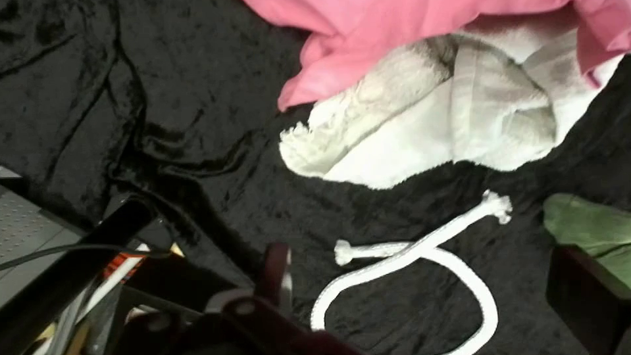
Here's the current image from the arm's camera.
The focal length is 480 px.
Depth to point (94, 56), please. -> 42.7 centimeters.
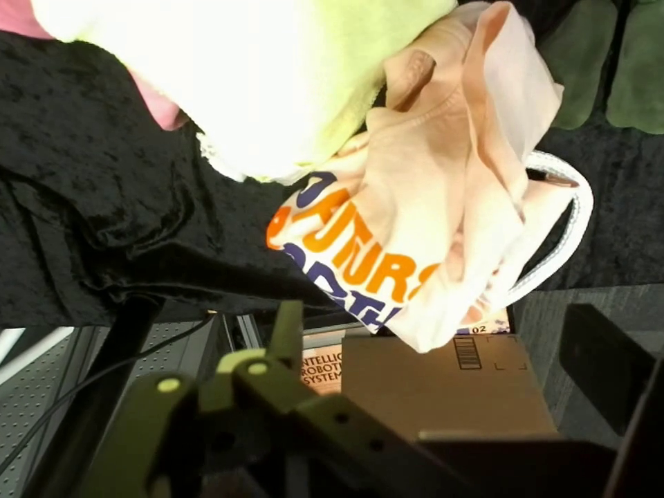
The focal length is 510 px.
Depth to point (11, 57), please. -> 34.2 centimeters.
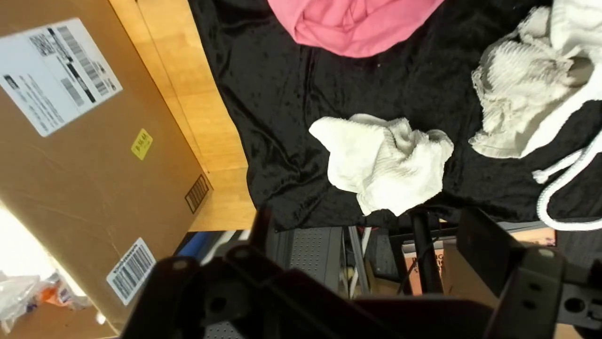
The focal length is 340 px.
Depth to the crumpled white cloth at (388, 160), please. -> 51.5 centimeters.
